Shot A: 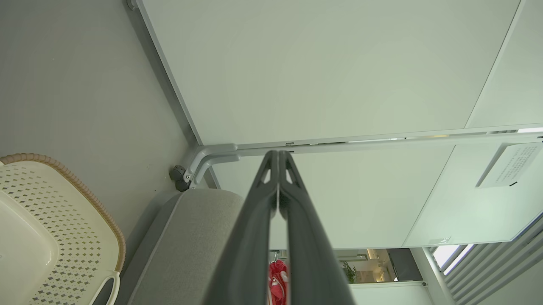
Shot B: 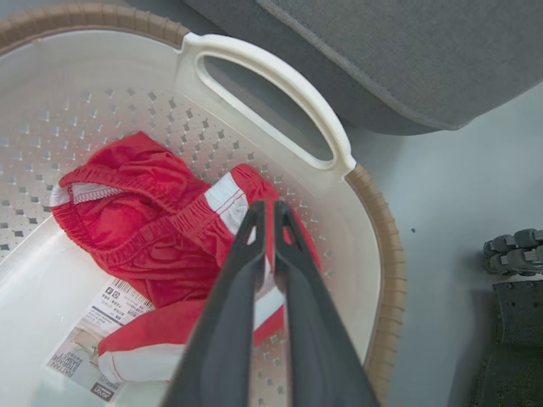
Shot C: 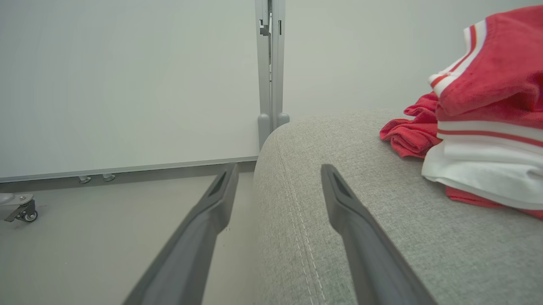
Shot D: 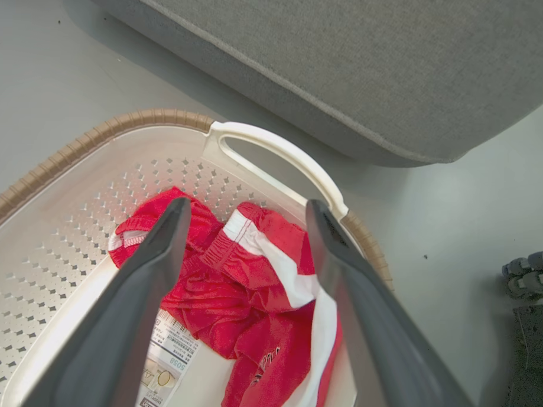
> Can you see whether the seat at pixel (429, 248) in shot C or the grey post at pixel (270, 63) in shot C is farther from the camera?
The grey post.
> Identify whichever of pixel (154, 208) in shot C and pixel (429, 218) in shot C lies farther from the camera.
Pixel (154, 208) in shot C.
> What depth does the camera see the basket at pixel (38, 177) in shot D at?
5.9 in.
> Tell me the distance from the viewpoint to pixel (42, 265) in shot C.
19.0 in.
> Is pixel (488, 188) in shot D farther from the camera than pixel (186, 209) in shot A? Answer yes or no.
No.
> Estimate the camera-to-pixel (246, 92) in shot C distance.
25.5 in.
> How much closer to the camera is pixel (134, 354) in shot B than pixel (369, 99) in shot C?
21.0 in.
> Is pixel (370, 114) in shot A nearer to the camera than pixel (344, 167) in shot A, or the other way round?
Pixel (370, 114) in shot A.
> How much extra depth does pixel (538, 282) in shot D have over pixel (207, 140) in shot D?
5.8 in.
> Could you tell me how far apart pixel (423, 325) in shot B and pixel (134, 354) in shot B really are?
12.7 in.
